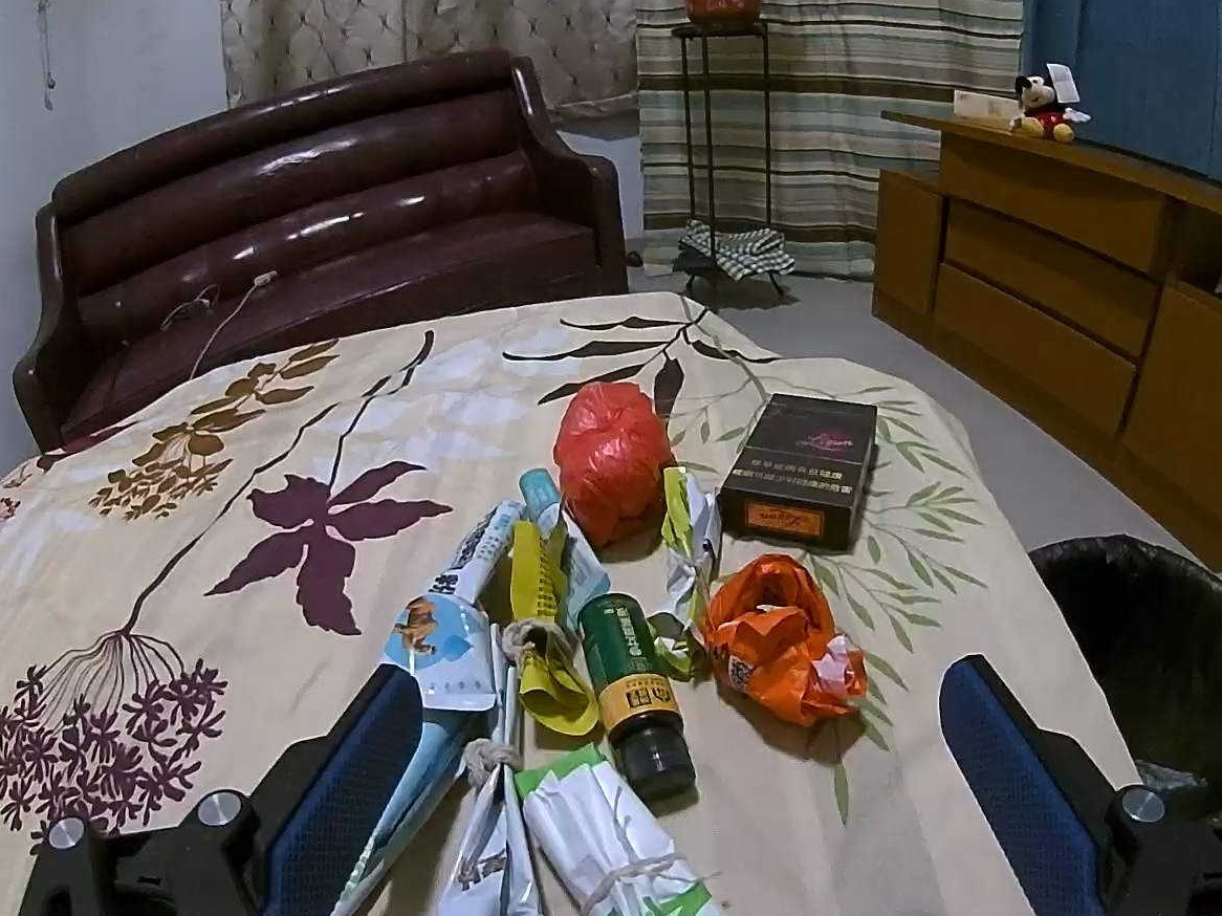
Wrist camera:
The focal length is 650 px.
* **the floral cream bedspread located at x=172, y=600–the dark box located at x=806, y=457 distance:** 12.4 in
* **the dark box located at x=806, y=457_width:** 2.2 in
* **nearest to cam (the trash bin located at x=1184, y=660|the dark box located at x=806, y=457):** the dark box
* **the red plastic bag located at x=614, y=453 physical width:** 2.0 in
